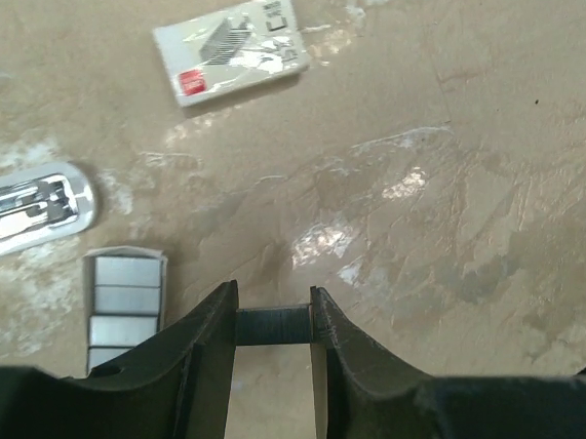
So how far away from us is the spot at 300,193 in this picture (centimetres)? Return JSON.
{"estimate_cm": 18.3}
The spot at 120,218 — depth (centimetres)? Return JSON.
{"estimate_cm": 17.2}
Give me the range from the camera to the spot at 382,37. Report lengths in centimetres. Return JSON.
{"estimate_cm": 18.1}
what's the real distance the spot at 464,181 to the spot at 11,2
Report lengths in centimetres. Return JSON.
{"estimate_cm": 20.8}
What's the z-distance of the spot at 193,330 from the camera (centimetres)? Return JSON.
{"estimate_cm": 9.7}
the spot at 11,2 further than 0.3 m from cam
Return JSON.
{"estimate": false}
